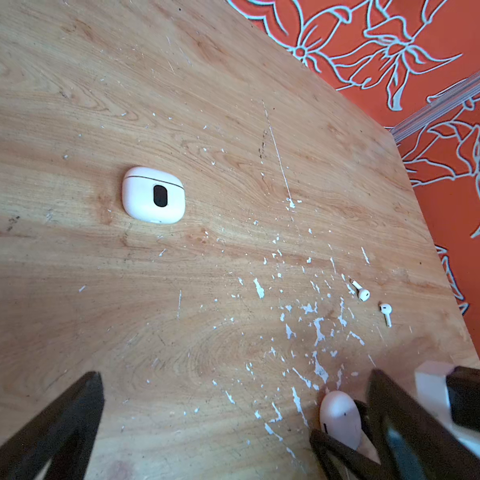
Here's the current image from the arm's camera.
Tell me whether the earbud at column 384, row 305 has to head closer to the camera or farther from the camera to reach the charging case at column 152, row 189.
[A] closer [B] farther
-> A
Would you say the charging case at column 152, row 189 sits to the left of the gripper?
[A] Yes [B] No
-> A
Is the earbud positioned on the right or on the left of the charging case at column 152, row 189, as seen in the image?
[A] left [B] right
-> B
